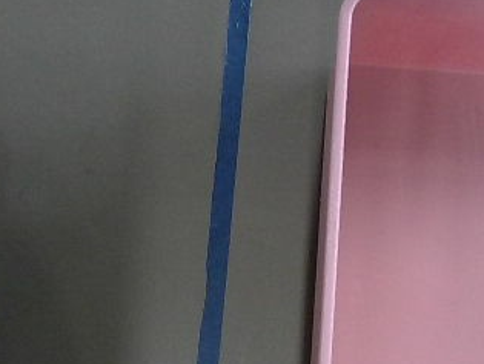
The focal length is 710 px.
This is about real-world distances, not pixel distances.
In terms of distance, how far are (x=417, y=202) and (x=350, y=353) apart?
3.02 inches

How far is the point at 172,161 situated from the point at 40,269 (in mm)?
79

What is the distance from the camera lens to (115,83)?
33.4 centimetres

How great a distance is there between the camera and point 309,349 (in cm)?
33.1

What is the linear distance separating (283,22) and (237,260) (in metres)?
0.114

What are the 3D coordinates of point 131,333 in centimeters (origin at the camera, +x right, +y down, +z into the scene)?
(-5.1, 7.1, 33.3)

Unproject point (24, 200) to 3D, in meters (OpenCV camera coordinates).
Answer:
(-0.100, 0.009, 0.334)

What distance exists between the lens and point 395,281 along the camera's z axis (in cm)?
32.5

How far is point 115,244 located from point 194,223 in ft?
0.123

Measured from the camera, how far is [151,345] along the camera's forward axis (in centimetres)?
33.3

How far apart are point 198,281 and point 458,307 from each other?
12.1cm

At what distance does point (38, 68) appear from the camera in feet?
1.096

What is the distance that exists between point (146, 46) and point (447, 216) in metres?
0.161

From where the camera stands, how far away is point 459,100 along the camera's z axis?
1.060ft

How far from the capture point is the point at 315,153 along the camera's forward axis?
0.331 m

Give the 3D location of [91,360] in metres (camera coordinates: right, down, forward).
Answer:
(-0.070, 0.083, 0.333)

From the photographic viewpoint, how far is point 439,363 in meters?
0.326

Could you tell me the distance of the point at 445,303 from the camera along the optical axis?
32.5cm
